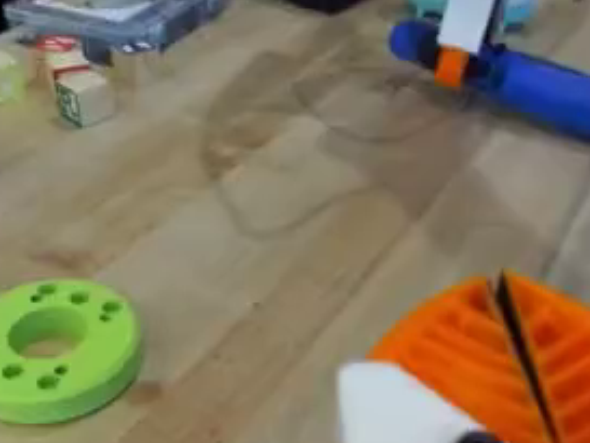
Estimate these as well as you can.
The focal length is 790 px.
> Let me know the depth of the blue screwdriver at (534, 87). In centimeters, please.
62.2
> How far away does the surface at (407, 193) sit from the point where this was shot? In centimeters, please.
54.3
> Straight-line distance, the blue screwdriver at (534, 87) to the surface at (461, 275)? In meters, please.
0.224
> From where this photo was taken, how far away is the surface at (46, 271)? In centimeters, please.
46.0
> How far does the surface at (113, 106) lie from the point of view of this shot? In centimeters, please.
61.7
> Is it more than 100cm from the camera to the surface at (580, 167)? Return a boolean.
False
